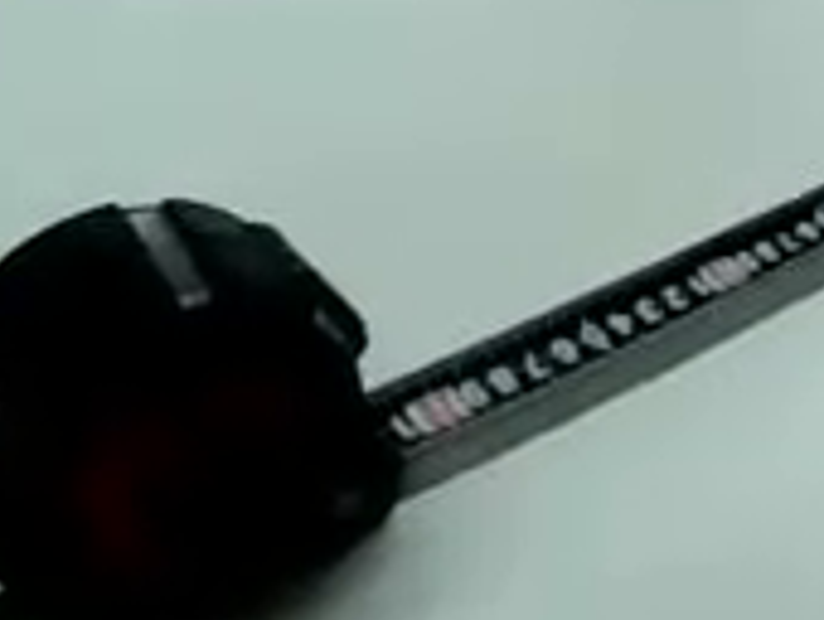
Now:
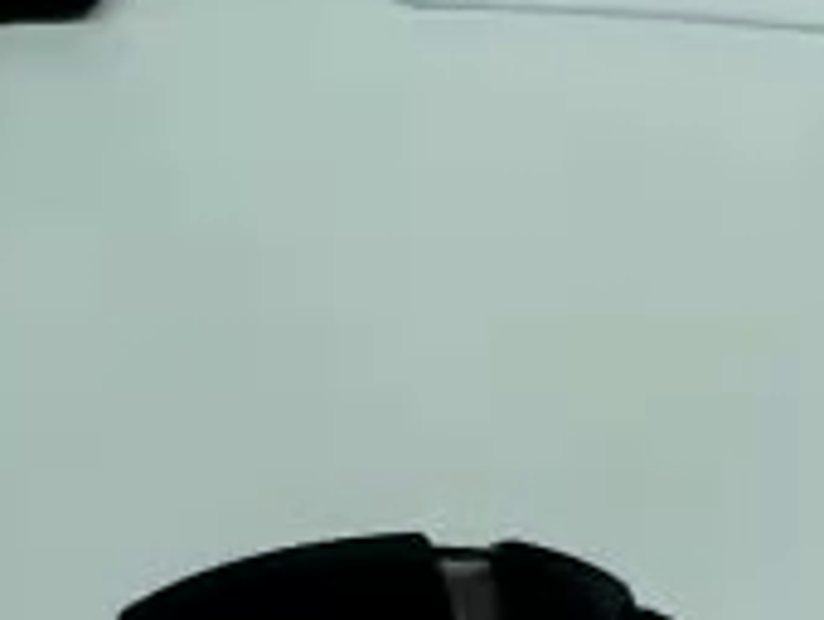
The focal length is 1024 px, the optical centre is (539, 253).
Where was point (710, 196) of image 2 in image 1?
[317, 31]
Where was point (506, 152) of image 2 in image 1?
[152, 40]
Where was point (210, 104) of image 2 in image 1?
out of view
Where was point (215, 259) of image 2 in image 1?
out of view
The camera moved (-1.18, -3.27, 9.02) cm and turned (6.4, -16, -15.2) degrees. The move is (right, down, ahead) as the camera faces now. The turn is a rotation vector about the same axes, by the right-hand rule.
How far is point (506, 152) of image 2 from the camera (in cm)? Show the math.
In image 1: (152, 40)
Lens distortion: too large to triangulate
Depth by eye ≈ 35.5 cm
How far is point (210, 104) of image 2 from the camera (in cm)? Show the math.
In image 1: out of view, so can't triangulate
Depth by eye ≈ 35.1 cm
